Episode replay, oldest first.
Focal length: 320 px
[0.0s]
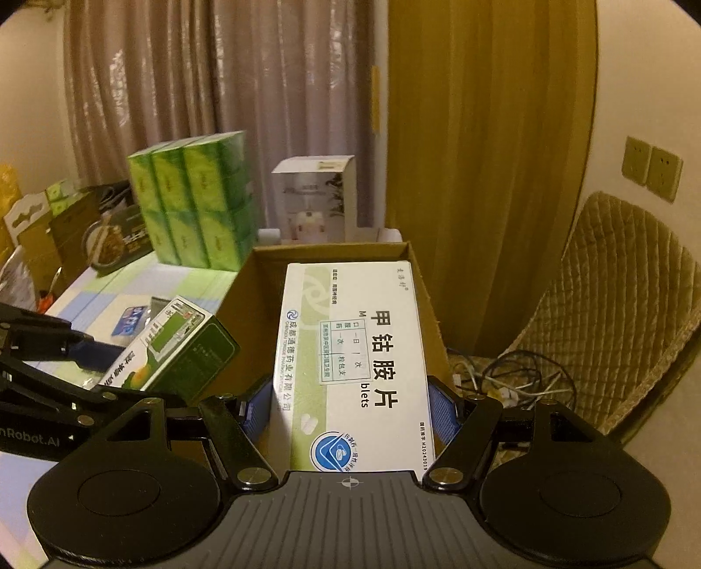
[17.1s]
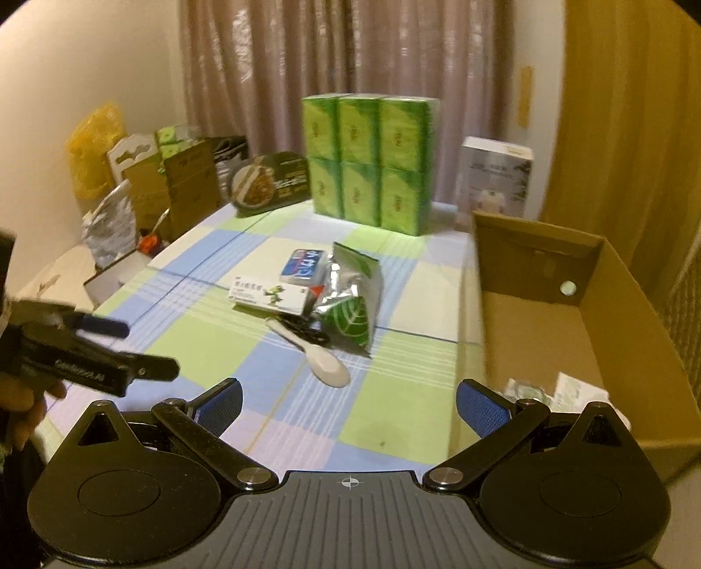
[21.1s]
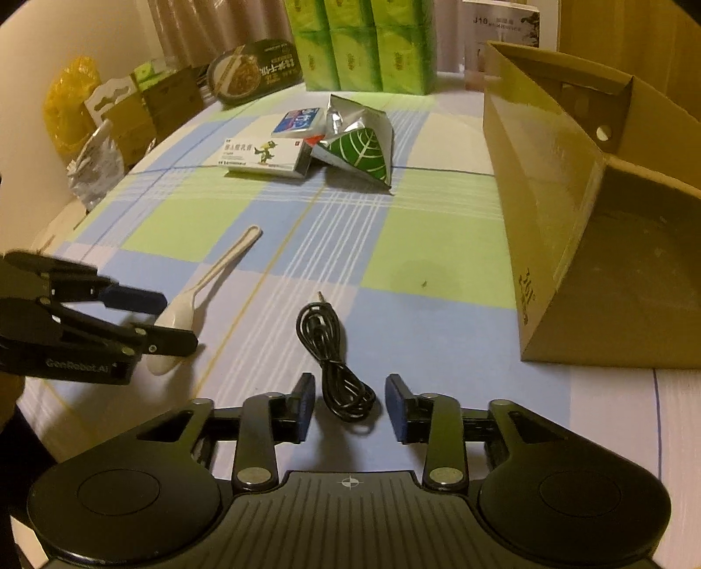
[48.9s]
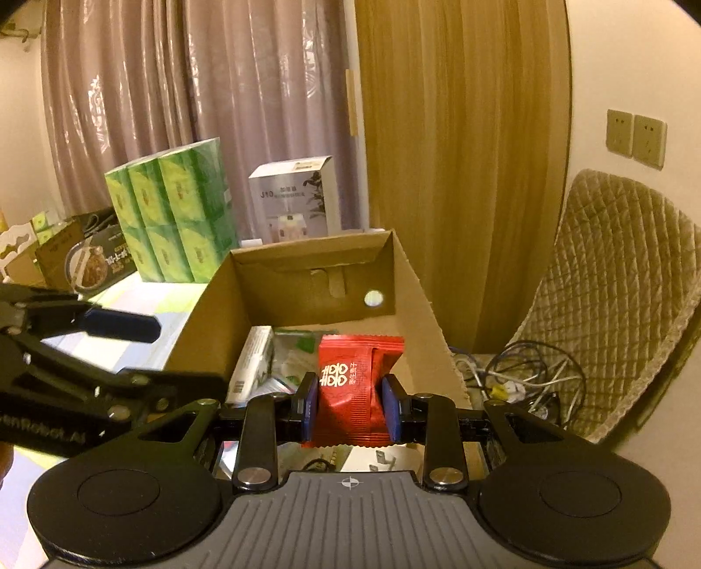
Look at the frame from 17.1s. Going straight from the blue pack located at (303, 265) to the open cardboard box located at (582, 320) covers 434 mm.
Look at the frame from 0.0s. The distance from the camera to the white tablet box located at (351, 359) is 131 mm.
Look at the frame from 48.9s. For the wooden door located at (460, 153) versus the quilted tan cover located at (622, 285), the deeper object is the wooden door.
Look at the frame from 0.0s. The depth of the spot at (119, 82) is 1102 mm.
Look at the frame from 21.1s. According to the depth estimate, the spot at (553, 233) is 127 mm from the camera.
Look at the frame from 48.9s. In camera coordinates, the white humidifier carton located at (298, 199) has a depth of 538 mm.
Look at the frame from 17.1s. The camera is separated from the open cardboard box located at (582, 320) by 406 mm.
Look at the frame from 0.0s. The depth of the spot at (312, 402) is 120 mm.
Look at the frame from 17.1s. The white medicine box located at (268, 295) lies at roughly 428 mm from the camera.
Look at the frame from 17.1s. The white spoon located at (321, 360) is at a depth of 356 mm.
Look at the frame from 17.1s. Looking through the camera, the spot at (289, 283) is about 464 mm away.
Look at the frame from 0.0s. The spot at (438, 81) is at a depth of 531 mm.
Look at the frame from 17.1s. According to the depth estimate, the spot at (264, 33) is 1199 mm from the camera.
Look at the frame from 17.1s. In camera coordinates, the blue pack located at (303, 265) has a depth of 479 mm.
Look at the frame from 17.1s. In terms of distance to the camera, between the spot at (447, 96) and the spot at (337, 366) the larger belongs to the spot at (447, 96).
